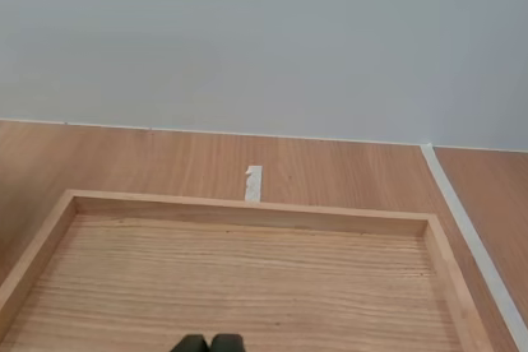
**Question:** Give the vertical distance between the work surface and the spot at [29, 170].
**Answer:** The spot at [29, 170] is 0.0 centimeters above the work surface.

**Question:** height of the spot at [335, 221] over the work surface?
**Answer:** Measured up from the work surface, the spot at [335, 221] is at 1.7 centimeters.

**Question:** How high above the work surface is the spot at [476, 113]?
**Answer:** The spot at [476, 113] is 3.8 centimeters above the work surface.

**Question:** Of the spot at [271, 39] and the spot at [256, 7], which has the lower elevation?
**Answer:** The one that's lower is the spot at [271, 39].

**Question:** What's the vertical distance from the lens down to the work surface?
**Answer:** The camera is 21.8 centimeters above the work surface.

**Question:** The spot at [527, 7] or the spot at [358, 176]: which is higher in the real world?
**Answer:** The one that's higher is the spot at [527, 7].

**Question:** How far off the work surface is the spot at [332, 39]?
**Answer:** The spot at [332, 39] is 9.6 centimeters above the work surface.

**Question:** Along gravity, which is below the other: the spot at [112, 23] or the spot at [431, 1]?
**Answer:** Of the spot at [112, 23] and the spot at [431, 1], the spot at [112, 23] is lower.

